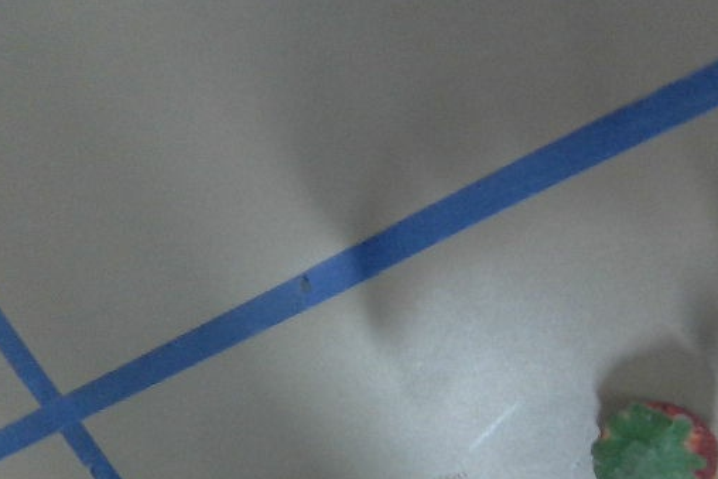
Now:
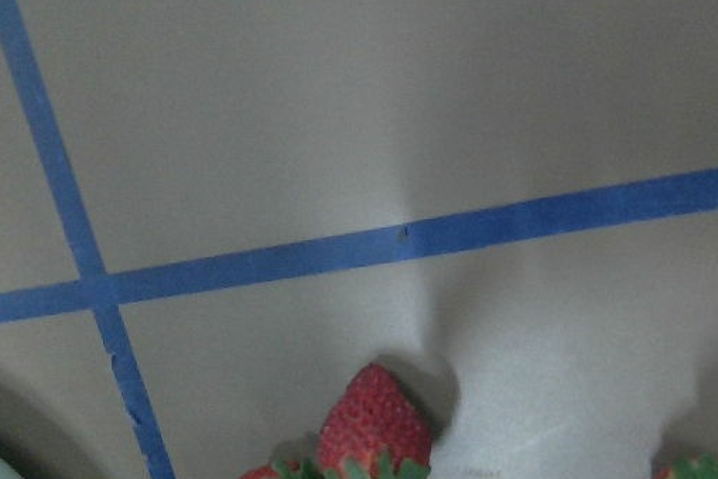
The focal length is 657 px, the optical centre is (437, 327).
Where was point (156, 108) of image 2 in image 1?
[55, 236]
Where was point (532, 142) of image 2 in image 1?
[387, 166]
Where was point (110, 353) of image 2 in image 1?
[88, 466]
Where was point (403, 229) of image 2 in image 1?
[303, 278]
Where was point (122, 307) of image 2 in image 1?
[85, 421]
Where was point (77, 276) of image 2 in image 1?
[37, 405]
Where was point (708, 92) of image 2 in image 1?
[526, 75]
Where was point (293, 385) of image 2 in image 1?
[256, 447]
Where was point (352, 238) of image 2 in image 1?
[262, 299]
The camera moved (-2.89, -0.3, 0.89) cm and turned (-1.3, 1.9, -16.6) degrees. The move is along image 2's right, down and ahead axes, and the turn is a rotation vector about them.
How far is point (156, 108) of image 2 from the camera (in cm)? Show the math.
In image 1: (55, 236)
Lens distortion: small
With the camera's turn undone = (55, 236) rotated by (1.3, -1.9, 16.6) degrees = (69, 108)
Disparity in x = 69 - 156 = -87 px
Pixels from centre = 69 - 437 = -368 px
Depth = (focal length * move right - pixels from centre * move ahead) / disparity = (657 * (-2.89) - (-368) * 0.89) / (-87) = (-1898.73 - (-327.52)) / (-87) = -1571.21 / (-87) = 18.1 cm
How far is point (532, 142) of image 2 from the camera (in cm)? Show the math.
In image 1: (387, 166)
Lens distortion: small
With the camera's turn undone = (387, 166) rotated by (1.3, -1.9, 16.6) degrees = (416, 139)
Disparity in x = 416 - 532 = -116 px
Pixels from centre = 416 - 437 = -21 px
Depth = (focal length * move right - pixels from centre * move ahead) / disparity = (657 * (-2.89) - (-21) * 0.89) / (-116) = (-1898.73 - (-18.69)) / (-116) = -1880.04 / (-116) = 16.2 cm
